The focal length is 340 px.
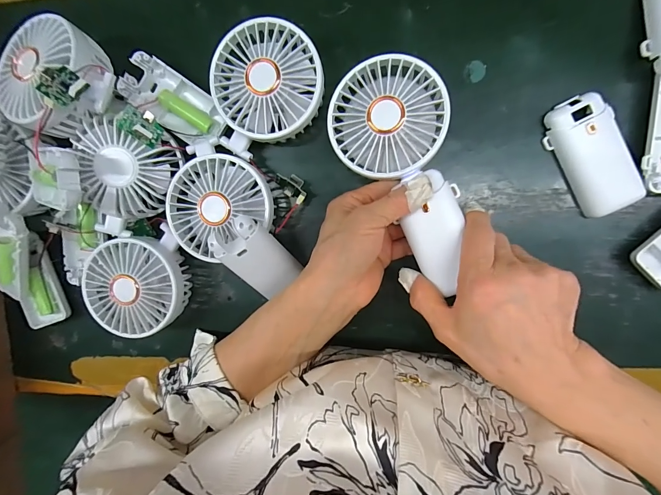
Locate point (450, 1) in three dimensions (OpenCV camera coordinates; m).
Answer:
(0.096, -0.197, 0.272)

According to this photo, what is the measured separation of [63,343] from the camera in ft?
1.13

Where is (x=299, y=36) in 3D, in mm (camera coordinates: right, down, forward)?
(-23, -157, 248)

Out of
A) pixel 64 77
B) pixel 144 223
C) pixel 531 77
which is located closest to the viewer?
pixel 64 77

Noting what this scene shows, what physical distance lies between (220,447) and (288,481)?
0.04 m

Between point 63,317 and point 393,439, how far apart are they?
34.3 centimetres

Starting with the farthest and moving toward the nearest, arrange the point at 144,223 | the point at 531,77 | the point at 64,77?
the point at 144,223 → the point at 531,77 → the point at 64,77

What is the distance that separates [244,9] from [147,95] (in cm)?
11.3

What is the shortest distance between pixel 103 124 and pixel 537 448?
0.38 meters

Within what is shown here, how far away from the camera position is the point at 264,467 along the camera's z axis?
0.563ft

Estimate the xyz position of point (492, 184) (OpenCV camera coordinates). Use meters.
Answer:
(0.136, -0.053, 0.286)

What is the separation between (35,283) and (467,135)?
428mm

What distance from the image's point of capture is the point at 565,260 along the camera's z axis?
28.7 cm

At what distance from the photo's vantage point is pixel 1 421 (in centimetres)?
33.6

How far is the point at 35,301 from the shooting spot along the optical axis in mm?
326

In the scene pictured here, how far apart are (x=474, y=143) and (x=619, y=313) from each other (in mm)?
187

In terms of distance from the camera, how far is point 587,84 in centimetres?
26.8

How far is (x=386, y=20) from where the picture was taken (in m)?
0.28

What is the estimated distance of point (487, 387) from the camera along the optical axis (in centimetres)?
23.3

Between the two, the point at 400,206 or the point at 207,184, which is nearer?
the point at 400,206

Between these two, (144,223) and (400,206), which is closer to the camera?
(400,206)

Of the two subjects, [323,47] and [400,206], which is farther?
[323,47]

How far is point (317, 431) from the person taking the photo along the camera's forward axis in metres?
0.18
